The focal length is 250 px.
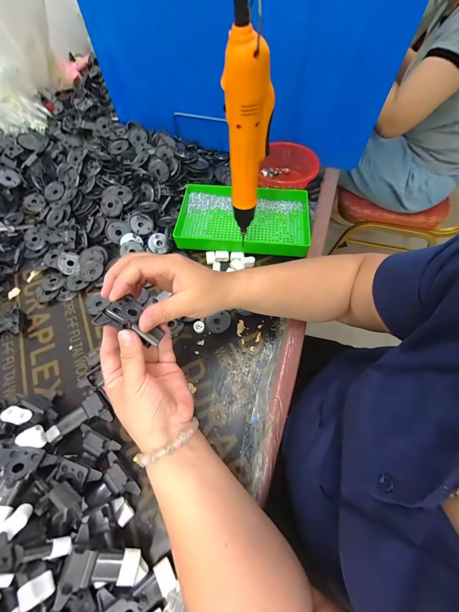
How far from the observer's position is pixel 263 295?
32.5 centimetres

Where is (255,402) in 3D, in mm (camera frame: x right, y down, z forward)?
(36, 134, 351)

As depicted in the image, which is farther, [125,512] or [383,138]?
[383,138]

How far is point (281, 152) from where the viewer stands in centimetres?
55.7

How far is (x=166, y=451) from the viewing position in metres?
0.236

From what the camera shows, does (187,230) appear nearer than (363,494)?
No

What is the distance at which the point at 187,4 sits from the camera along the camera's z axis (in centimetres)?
37.5

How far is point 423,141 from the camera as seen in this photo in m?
0.718

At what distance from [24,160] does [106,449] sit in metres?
0.648

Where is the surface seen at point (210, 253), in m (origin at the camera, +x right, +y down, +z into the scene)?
(-0.036, -0.097, 0.464)

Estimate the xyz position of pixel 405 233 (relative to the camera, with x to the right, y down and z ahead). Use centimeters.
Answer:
(64.7, -26.6, 92.2)

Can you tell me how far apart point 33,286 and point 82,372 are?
0.201 meters

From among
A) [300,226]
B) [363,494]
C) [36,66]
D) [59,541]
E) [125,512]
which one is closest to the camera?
[363,494]

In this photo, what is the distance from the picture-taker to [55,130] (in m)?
0.633

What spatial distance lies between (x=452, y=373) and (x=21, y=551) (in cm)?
38.5

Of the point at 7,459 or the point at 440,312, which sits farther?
the point at 7,459

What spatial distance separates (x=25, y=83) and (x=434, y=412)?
104.9 centimetres

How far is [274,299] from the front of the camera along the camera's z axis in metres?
0.333

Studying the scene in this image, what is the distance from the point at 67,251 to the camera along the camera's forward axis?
0.463 m

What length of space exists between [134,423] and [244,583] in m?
0.164

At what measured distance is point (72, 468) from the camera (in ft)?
0.932

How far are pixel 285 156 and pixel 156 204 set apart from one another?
1.016 ft

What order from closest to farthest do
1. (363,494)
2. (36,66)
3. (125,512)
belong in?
(363,494), (125,512), (36,66)
